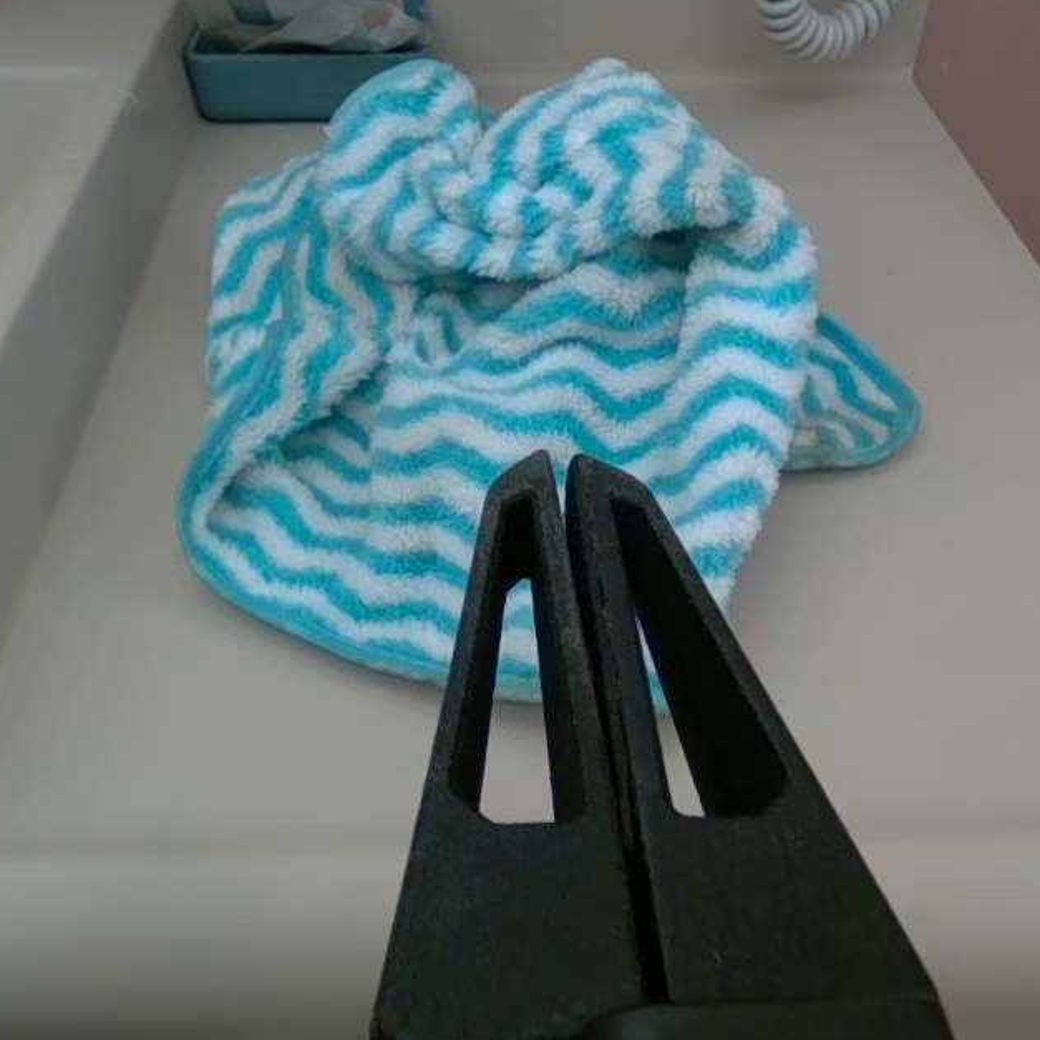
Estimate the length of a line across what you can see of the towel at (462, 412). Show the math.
Actual size ≈ 19.1 cm
Edges: (236, 603), (749, 170)
Size in pixels = sqrt((749 - 236)^2 + (603 - 170)^2) = 671 px
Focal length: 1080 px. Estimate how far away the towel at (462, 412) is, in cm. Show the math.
Depth = focal length * actual size / size in pixels = 1080 * 19.1 / 671 = 30.7 cm
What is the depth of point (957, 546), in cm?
32.3
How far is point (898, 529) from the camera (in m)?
0.33
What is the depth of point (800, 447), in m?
0.33
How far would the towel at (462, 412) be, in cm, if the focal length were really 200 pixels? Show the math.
Depth = focal length * actual size / size in pixels = 200 * 19.1 / 671 = 5.7 cm
